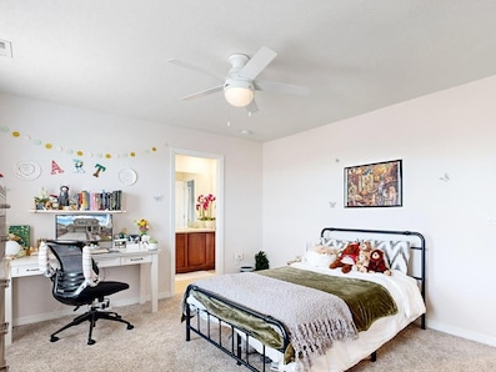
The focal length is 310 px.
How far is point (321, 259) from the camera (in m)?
3.63
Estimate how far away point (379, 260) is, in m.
3.28
